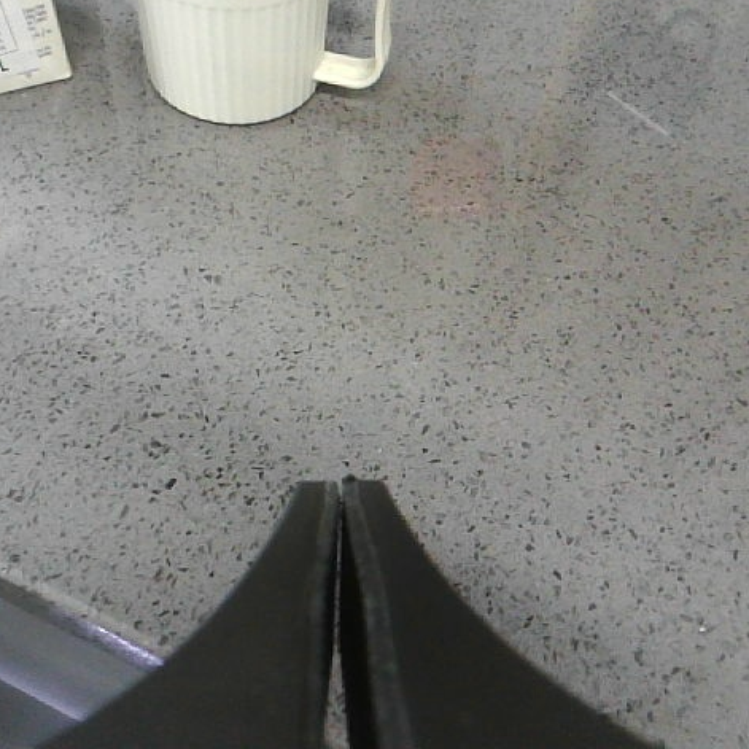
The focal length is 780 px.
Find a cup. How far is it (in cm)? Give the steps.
Location: (234, 53)
Endpoints: (145, 54), (387, 54)
Size in pixels = 387 − 145 = 242 px
Real size ≈ 9.7 cm
Distance from the camera = focal length × real size / size in pixels = 780 × 9.7 / 242 = 31.3 cm
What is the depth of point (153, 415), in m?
0.247
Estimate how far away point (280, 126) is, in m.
0.329
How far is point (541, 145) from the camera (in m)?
0.336
